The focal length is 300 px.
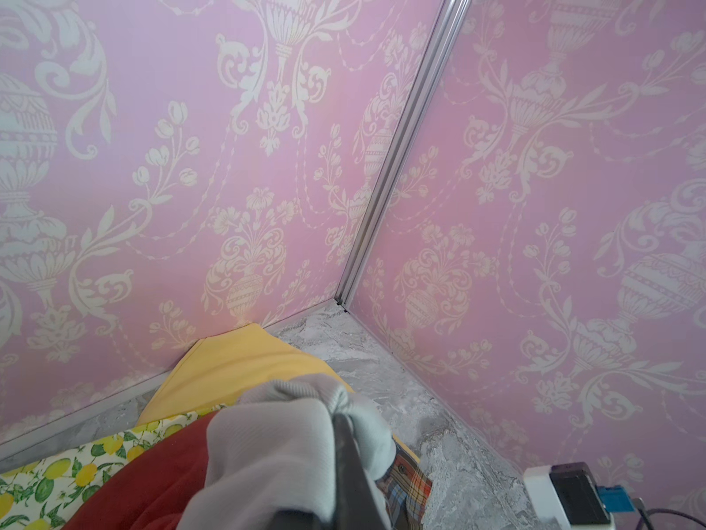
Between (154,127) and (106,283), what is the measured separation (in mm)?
202

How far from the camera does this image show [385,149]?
0.65m

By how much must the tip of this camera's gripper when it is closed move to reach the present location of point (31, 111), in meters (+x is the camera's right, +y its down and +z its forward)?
(-0.278, -0.177, 0.145)

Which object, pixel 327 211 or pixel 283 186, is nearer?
pixel 283 186

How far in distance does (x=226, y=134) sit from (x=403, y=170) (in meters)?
0.41

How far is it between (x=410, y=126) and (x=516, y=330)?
436 millimetres

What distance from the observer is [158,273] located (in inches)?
16.24

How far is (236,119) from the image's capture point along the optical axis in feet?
1.24

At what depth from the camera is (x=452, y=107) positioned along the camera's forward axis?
59.0 centimetres

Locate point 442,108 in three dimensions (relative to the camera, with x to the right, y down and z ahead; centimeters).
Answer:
(17.5, -29.1, 60.1)

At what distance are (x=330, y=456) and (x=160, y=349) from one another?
1.767 ft

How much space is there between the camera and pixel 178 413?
459 mm

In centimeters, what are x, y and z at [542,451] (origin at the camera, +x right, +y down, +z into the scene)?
(37.0, 34.3, 62.3)

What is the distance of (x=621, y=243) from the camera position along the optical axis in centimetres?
48.3

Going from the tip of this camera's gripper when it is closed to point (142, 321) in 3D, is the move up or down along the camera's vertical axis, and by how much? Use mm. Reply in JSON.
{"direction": "down", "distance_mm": 33}

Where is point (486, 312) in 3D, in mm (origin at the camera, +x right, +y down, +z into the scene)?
(270, 91, 634)

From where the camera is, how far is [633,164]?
45.7 centimetres

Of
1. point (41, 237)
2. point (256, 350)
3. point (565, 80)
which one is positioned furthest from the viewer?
point (256, 350)

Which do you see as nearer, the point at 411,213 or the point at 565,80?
the point at 565,80

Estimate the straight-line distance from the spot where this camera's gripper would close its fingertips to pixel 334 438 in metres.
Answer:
0.01

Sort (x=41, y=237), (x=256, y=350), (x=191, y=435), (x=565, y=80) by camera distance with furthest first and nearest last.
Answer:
(x=256, y=350) → (x=565, y=80) → (x=191, y=435) → (x=41, y=237)

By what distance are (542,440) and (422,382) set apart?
0.781ft

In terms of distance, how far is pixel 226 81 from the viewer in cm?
34.4

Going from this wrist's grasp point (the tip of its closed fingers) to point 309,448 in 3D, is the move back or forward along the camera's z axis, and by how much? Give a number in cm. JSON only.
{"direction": "back", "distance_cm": 2.0}

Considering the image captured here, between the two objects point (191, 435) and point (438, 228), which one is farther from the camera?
point (438, 228)

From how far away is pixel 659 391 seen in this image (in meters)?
0.49

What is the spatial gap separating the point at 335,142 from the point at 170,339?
1.433ft
